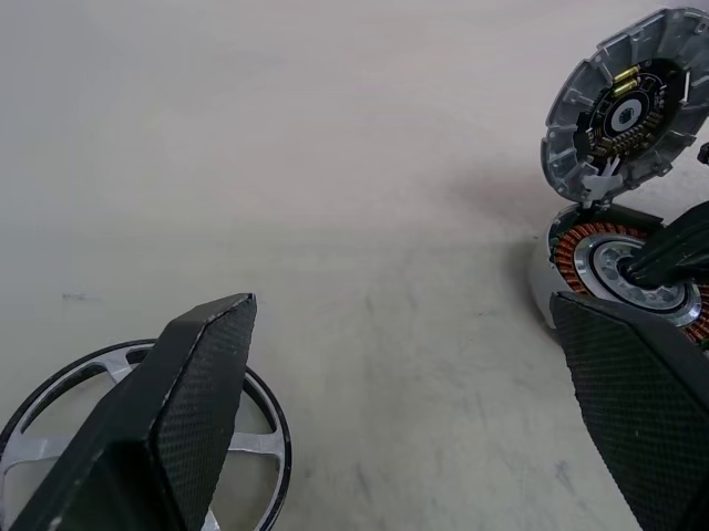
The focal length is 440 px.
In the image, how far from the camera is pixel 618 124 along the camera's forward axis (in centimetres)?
21.2

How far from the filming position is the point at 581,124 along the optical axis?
0.207 meters

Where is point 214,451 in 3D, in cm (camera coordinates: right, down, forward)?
(-2.5, 3.2, 7.5)

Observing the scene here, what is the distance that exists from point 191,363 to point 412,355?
0.145m

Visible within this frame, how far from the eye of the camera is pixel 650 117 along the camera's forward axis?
211 mm

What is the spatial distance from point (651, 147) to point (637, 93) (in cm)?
3.5

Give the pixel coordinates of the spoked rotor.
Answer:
[260, 444]

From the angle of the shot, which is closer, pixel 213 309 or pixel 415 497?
pixel 213 309

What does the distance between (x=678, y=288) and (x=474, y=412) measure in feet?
0.402

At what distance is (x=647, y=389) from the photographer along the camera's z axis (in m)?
0.069

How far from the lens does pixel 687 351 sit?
0.067 metres

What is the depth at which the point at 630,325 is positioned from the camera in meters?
0.073

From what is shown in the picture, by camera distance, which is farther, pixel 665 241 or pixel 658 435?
pixel 665 241

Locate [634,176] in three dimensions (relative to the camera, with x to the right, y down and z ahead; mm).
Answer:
(149, -50, 232)

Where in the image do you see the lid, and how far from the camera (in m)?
(626, 105), 0.205 m

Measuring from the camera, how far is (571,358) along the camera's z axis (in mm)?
96

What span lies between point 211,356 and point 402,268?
6.62 inches

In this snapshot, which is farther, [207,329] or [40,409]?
[40,409]

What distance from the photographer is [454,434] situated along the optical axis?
0.581 feet
